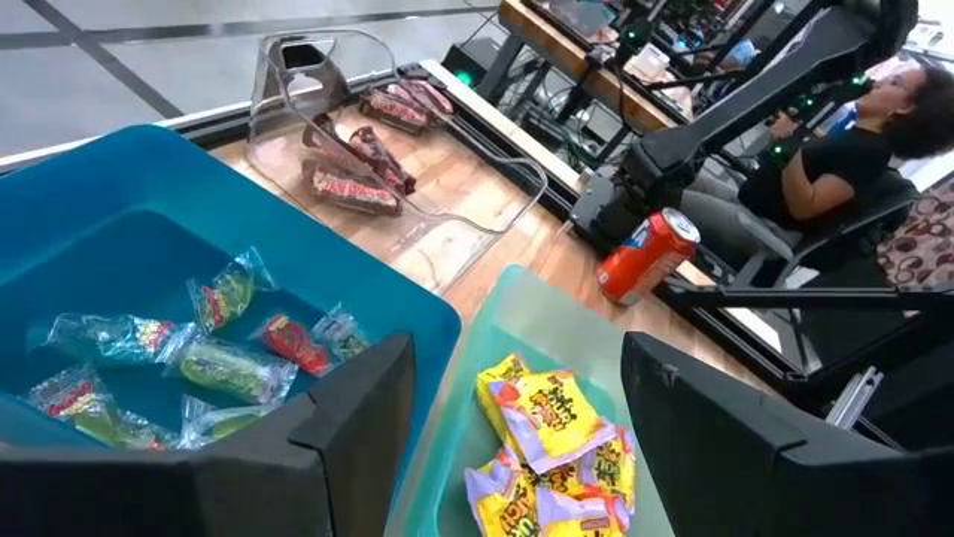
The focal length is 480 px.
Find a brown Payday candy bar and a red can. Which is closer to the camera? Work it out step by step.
Brown Payday candy bar: at (365, 142), depth ≈ 49.2 cm
Red can: at (658, 248), depth ≈ 54.7 cm
Depths: 49.2 < 54.7
Closer to the camera: brown Payday candy bar
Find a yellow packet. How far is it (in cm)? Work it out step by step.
Pixel: (558, 427)
Edges: (535, 375), (576, 458)
Apparent span = √((576 - 535)² + (458 - 375)²) = 93 px
True span ≈ 7.4 cm
Depth = focal length × true span / apparent span = 480 × 7.4 / 93 = 38.2 cm
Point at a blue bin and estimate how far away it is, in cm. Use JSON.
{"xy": [130, 215], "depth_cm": 33.8}
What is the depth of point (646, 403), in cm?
9.3
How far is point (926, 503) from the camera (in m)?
0.042
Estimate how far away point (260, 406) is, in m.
0.288
